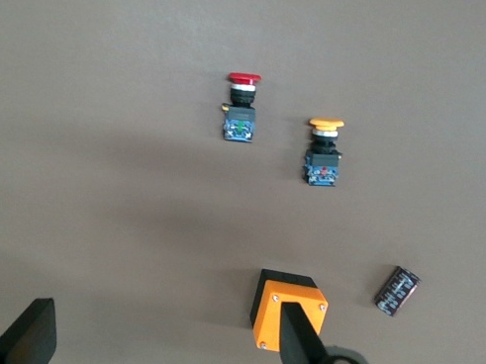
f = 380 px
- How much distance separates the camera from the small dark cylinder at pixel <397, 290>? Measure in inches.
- 19.7 inches from the camera.
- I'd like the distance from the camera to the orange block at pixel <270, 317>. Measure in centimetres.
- It's 46.2 centimetres away.
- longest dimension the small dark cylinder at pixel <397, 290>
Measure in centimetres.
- Around 6.2 centimetres, longest side.
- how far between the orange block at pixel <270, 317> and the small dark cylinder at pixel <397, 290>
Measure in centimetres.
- I'd say 18.1 centimetres.
